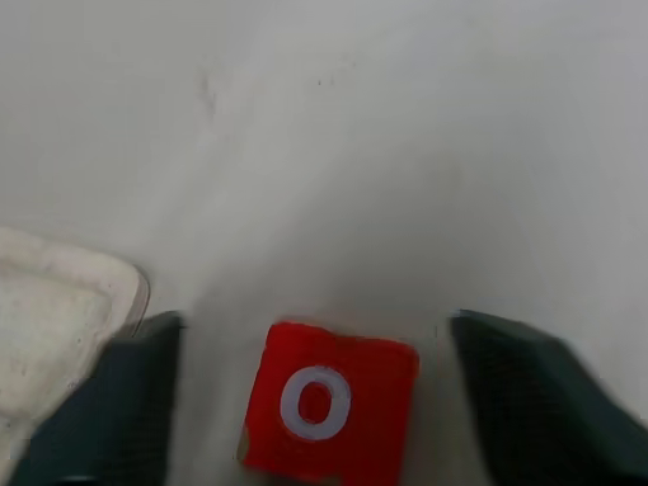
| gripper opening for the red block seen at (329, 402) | 2.9 cm |
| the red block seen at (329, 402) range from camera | 9.5 cm |
